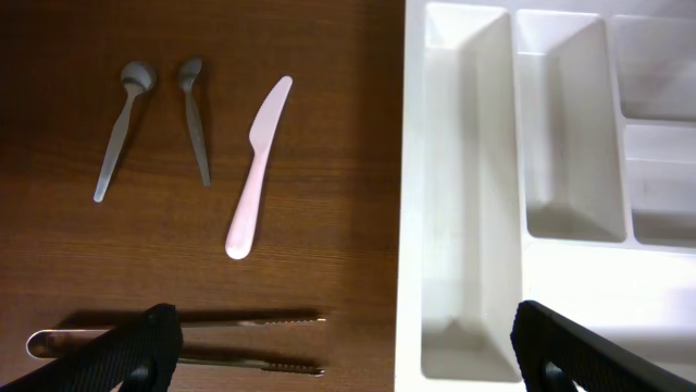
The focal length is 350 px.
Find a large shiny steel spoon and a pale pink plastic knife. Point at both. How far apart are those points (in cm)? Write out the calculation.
Large shiny steel spoon: at (138, 76), depth ≈ 32.3 cm
Pale pink plastic knife: at (240, 235), depth ≈ 29.9 cm
Offset across the image ≈ 17.7 cm
Depth offset = 32.3 − 29.9 = 2.4 cm
Distance = √(offset across the image² + depth offset²) = √(17.7² + 2.4²) = 17.9 cm
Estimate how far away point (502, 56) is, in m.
0.308
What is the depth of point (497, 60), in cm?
31.3
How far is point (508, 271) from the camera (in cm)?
25.8
